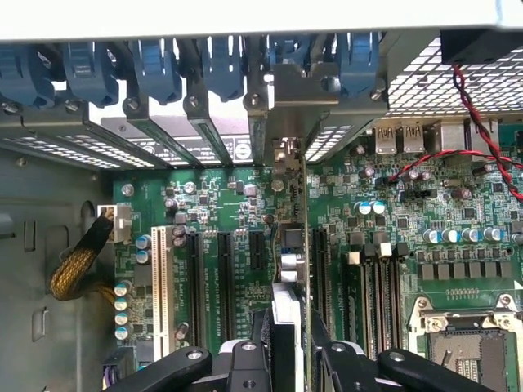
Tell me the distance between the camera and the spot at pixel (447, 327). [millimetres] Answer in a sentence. The distance between the camera and the spot at pixel (447, 327) comes out to 209 millimetres.
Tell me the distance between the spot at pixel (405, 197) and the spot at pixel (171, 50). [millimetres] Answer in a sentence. Going straight from the spot at pixel (405, 197) to the spot at pixel (171, 50) covers 178 millimetres.
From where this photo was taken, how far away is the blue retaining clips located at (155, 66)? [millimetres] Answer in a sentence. Looking through the camera, the blue retaining clips located at (155, 66) is about 92 millimetres away.
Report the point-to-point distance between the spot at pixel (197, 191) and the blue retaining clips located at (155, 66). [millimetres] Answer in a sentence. distance from the spot at pixel (197, 191) to the blue retaining clips located at (155, 66) is roughly 130 millimetres
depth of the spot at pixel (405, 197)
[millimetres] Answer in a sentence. The distance from the camera to the spot at pixel (405, 197) is 215 millimetres.
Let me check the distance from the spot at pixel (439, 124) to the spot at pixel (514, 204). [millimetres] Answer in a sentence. The direct distance between the spot at pixel (439, 124) and the spot at pixel (514, 204) works out to 86 millimetres.
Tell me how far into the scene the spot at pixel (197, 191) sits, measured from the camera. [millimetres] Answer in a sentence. The spot at pixel (197, 191) is at a depth of 217 millimetres.
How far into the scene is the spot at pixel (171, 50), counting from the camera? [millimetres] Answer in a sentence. The range from the camera to the spot at pixel (171, 50) is 93 millimetres.
